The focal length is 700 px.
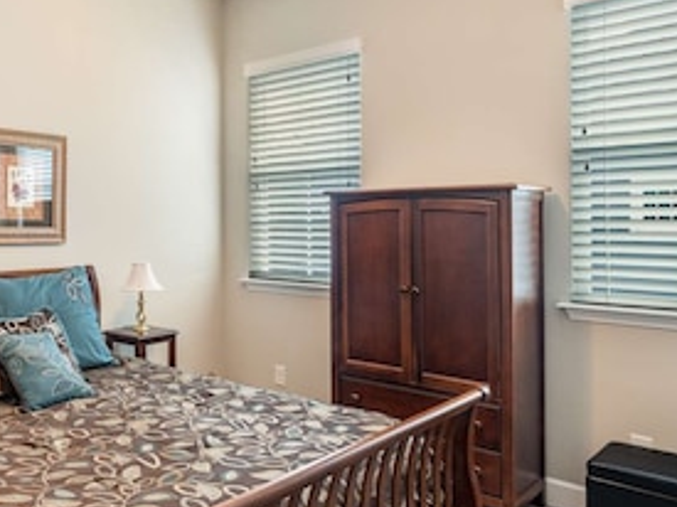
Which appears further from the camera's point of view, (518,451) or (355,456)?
(518,451)

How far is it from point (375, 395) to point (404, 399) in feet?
0.57

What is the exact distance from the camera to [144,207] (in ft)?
14.5

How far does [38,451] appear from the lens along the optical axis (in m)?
2.19

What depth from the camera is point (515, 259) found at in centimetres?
352

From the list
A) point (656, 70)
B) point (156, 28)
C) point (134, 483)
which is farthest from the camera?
point (156, 28)

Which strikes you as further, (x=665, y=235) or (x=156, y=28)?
(x=156, y=28)

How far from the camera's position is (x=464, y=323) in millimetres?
3603

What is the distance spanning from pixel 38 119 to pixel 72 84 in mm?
338

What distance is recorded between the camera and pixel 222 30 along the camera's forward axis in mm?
5026

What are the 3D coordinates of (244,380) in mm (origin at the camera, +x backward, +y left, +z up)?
(-4949, 696, -898)

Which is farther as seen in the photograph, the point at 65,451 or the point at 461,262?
the point at 461,262

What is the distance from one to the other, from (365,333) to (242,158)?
5.77 feet

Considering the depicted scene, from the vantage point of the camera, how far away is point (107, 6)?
13.5 ft

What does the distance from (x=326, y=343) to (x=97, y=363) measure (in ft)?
5.41

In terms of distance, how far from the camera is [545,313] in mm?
3832

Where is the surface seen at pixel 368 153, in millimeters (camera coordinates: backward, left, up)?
(-4423, -142, 621)

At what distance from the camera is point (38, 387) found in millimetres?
2709

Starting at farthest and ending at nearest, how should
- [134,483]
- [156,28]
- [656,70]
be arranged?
[156,28] > [656,70] > [134,483]

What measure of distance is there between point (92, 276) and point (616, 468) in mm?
2755

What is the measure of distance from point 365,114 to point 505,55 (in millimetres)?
881

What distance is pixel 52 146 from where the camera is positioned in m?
3.79

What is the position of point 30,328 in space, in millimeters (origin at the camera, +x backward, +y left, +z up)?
(-2997, 1419, -349)
